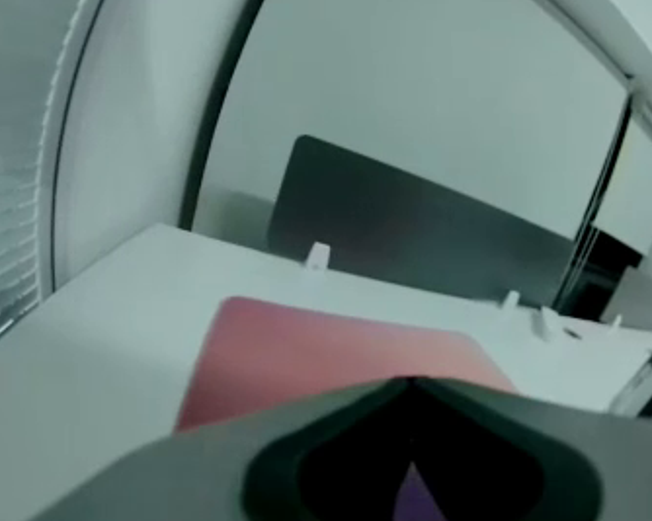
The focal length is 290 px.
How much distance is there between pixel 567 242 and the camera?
26.66 inches

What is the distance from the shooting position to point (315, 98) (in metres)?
0.657

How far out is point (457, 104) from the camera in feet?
2.247

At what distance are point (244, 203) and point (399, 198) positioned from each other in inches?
15.20

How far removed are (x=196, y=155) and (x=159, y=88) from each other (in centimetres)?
30.3

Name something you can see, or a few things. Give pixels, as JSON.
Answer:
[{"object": "purple cloth", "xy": [422, 520]}]

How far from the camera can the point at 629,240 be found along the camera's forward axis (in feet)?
3.383

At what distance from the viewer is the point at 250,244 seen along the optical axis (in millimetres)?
781

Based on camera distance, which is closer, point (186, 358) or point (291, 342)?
point (186, 358)

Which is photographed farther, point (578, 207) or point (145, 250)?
point (578, 207)

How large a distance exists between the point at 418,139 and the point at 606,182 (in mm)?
972

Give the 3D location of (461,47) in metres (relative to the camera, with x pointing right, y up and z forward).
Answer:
(0.344, 0.583, 0.622)

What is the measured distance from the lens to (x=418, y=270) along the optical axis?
2.171 feet

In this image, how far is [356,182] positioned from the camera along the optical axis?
56.9 centimetres

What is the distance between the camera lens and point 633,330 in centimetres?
86.3

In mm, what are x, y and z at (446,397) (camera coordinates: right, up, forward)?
(36, -45, 85)

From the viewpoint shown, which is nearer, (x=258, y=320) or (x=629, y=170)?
(x=258, y=320)

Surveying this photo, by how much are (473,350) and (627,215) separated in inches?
53.30
